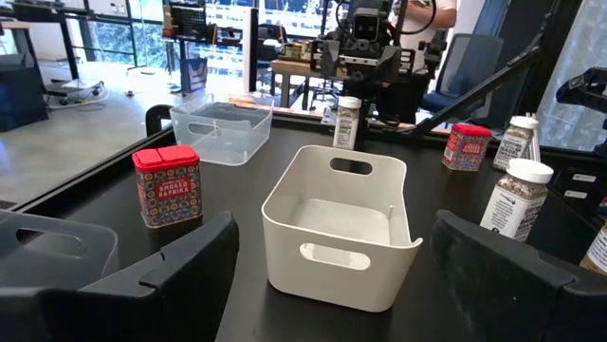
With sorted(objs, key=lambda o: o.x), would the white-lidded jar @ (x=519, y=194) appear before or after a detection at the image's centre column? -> after
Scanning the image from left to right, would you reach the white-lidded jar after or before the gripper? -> after
